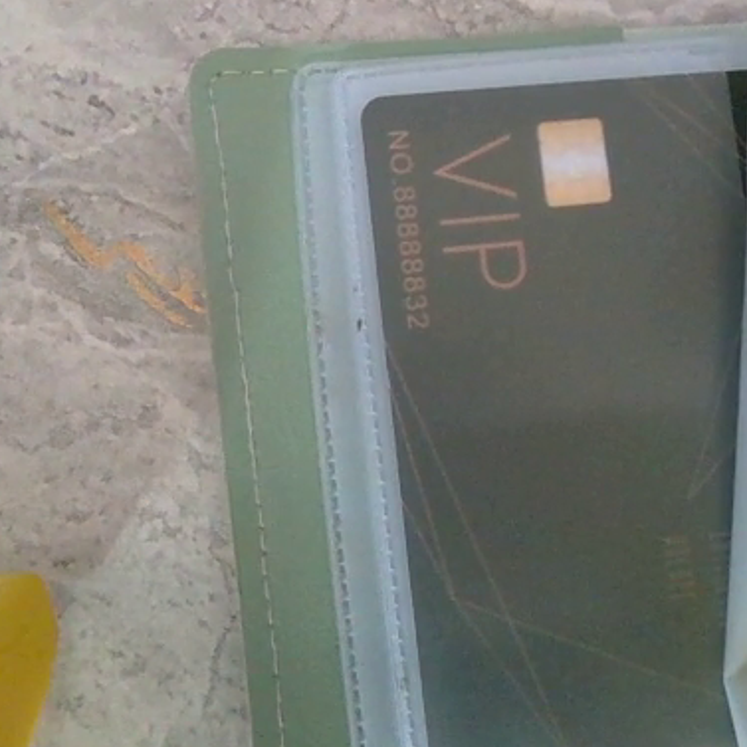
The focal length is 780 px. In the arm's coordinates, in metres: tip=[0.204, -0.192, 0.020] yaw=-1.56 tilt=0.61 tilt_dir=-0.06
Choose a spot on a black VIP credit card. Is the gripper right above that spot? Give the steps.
Black VIP credit card: at (559, 224)
Where the gripper would land: (417, 611)
Offset right in the picture ≈ 0.018 m
Offset up in the picture ≈ 0.049 m
Picture right, in the arm's axes = (cos(yaw), sin(yaw)) = (cos(-1.56), sin(-1.56)) = (0.011, -1.000)
Picture up, in the arm's axes = (-sin(yaw), cos(yaw)) = (1.000, 0.011)
Move = offset right · picture right + offset up · picture up = 0.018 · (0.011, -1.000) + 0.049 · (1.000, 0.011) = (0.049, -0.017) m
New position = tip + move = (0.204, -0.192) + (0.049, -0.017) = (0.253, -0.209) m
Distance to move = √(0.049² + (-0.017)²) = 0.052 m
Lined up (within 0.02 m)? 0.052 ≥ 0.02, so no
